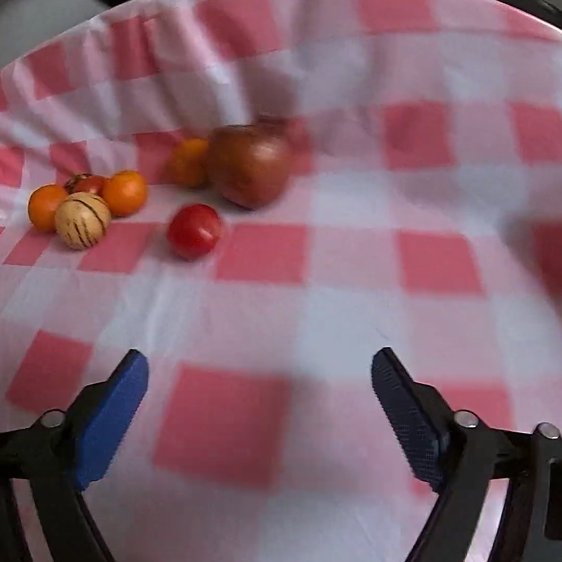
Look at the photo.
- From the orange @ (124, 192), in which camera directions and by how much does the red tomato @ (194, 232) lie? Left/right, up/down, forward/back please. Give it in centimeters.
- Right: 7.0 cm, then down: 4.0 cm, then back: 4.7 cm
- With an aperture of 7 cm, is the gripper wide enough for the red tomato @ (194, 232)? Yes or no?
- Yes
